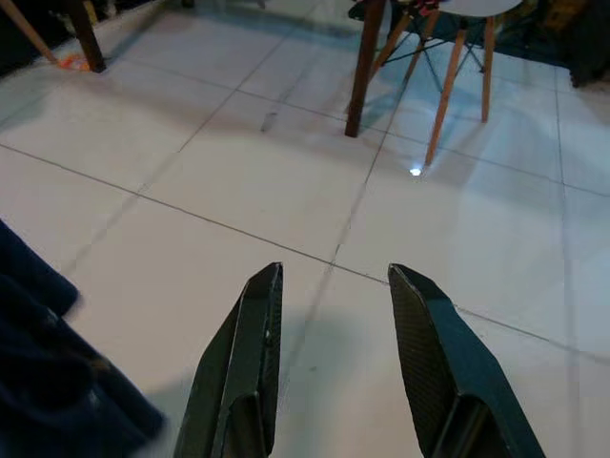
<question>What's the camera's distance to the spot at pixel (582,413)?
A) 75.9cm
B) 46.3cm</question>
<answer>A)</answer>
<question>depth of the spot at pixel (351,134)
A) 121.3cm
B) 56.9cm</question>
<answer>A)</answer>
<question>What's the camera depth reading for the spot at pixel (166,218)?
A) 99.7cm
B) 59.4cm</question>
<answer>A)</answer>
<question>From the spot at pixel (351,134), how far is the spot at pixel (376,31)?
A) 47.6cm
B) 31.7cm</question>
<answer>B)</answer>
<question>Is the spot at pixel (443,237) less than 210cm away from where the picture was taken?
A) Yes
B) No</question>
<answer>A)</answer>
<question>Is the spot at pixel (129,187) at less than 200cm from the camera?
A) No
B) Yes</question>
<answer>B)</answer>
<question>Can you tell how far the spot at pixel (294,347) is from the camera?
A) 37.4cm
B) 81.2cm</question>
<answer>B)</answer>
